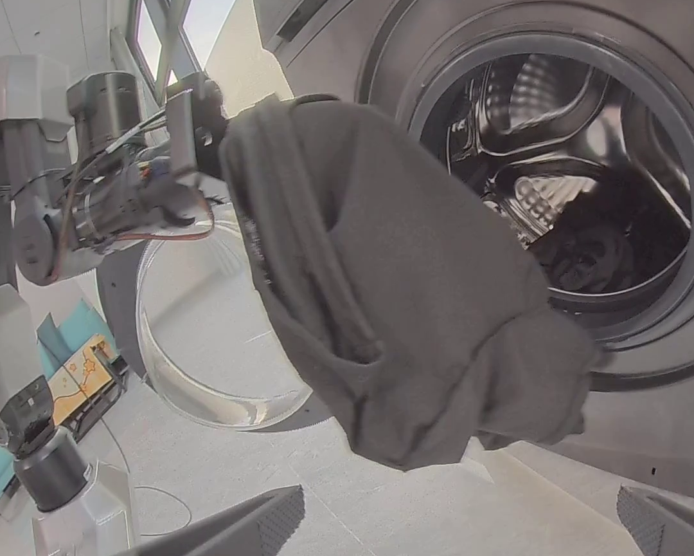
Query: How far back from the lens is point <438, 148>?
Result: 36.2 cm
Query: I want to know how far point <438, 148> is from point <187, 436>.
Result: 138.0 cm
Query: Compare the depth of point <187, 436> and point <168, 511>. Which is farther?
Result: point <187, 436>
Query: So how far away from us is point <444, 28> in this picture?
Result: 24.0 cm
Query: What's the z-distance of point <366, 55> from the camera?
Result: 31.0 cm
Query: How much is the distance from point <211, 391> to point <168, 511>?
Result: 79.2 cm
